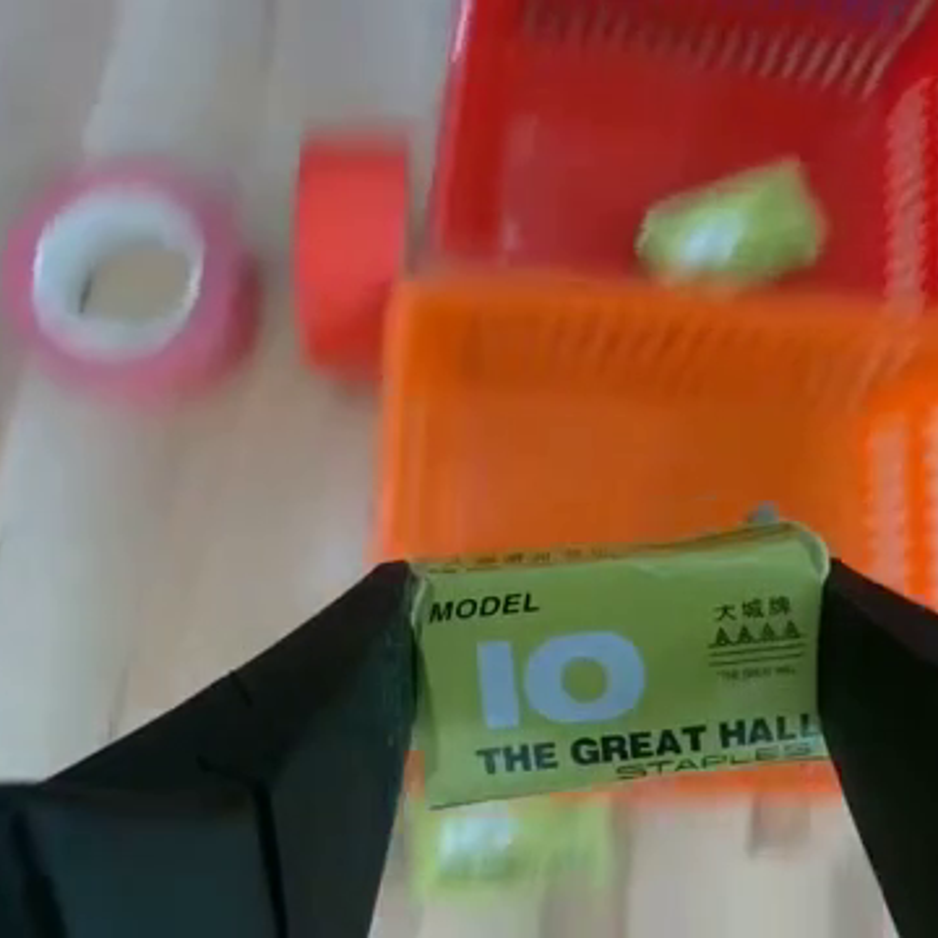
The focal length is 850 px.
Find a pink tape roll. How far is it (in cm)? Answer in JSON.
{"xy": [123, 207], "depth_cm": 24.0}
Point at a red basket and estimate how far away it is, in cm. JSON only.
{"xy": [621, 100], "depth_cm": 26.8}
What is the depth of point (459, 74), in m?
0.207
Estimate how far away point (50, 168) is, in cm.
24.7
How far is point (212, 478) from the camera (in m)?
0.238
